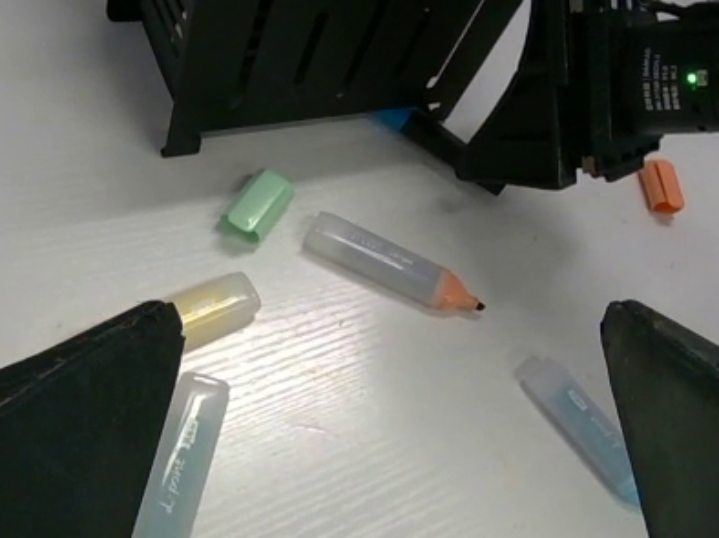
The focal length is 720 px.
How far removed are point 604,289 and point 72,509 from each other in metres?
0.380

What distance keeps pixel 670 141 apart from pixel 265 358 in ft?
1.242

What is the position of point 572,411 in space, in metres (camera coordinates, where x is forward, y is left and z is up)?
(0.369, -0.111, -0.074)

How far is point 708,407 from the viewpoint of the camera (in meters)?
0.095

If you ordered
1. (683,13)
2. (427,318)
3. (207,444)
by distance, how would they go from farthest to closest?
1. (427,318)
2. (683,13)
3. (207,444)

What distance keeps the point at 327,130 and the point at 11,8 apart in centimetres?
18.0

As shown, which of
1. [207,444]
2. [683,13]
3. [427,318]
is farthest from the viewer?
[427,318]

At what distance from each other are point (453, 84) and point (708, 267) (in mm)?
224

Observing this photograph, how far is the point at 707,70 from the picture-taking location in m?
0.304

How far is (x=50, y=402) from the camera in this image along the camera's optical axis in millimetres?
104

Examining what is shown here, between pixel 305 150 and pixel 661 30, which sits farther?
pixel 305 150

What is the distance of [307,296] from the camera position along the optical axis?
362 millimetres

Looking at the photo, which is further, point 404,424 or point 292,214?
point 292,214

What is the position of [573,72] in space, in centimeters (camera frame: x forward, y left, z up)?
(33.6, -10.4, 9.6)

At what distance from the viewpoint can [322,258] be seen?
37.6 centimetres

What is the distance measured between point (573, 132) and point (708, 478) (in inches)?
10.89

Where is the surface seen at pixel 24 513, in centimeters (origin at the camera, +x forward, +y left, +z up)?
(9.9, 4.4, -3.2)

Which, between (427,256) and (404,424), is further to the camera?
(427,256)

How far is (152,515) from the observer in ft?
0.923

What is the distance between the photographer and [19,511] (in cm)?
9.7

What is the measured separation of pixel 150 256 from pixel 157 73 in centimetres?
11.7

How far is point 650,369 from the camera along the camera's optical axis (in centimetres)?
12.0

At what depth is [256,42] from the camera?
1.083 feet
